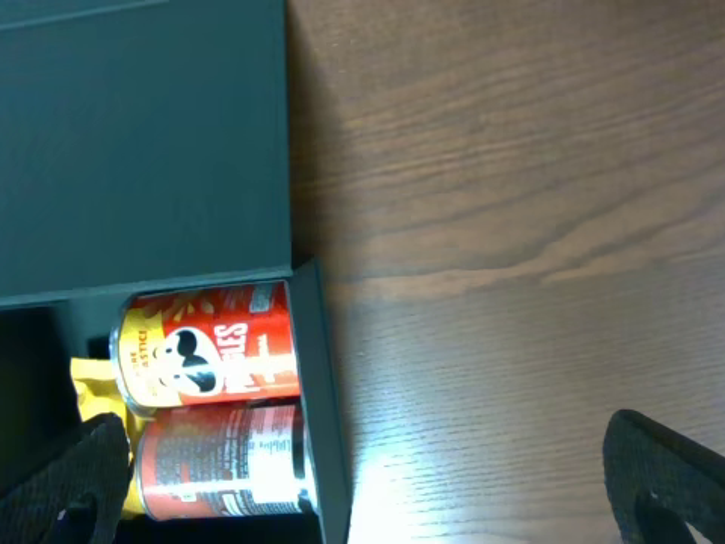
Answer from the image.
For the point at column 86, row 216 versus the point at column 458, row 171, the deeper object is the point at column 458, row 171.
The point at column 681, row 124 sits 28.6 centimetres from the camera.
The distance of the point at column 558, row 434 from the point at column 499, row 215 is about 15.0 centimetres.
The distance between the camera and the point at column 674, row 52 comes out to 28.1 centimetres.
Looking through the camera, the point at column 499, row 215 is about 30.2 centimetres away.
By my estimate, the point at column 558, row 434 is 32.2 centimetres from the camera.
The point at column 120, row 40 lies at roughly 28.8 centimetres from the camera.
